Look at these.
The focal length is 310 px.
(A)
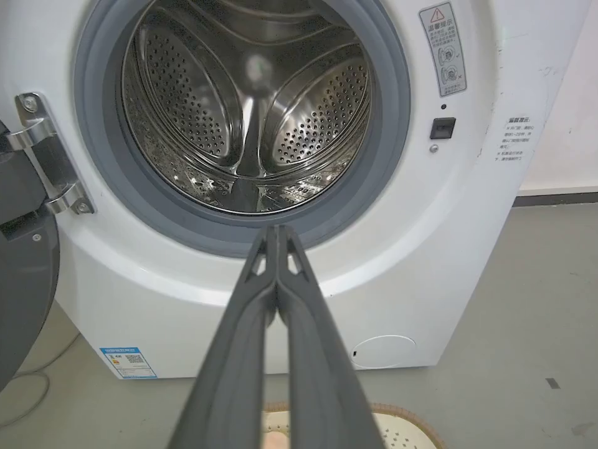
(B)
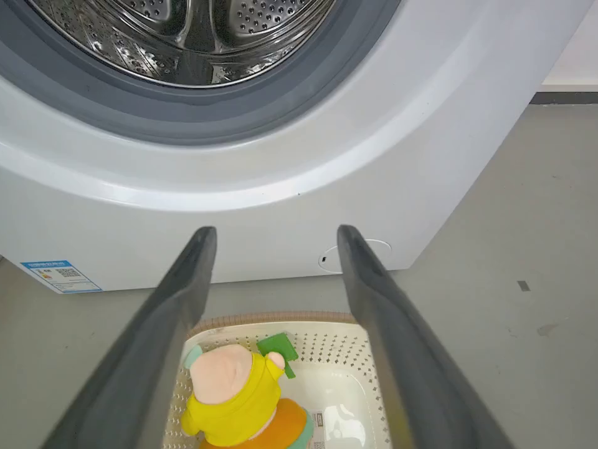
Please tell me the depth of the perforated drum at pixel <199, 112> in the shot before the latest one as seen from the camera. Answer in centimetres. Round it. Estimated at 68 cm.
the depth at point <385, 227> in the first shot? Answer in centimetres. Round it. Somewhere near 40 cm.
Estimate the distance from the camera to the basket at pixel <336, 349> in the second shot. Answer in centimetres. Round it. Depth: 43 cm.
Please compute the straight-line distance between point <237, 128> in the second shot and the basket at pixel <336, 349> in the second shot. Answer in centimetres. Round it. About 32 cm apart.
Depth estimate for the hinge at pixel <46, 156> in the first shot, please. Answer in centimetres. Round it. Roughly 31 cm from the viewpoint.
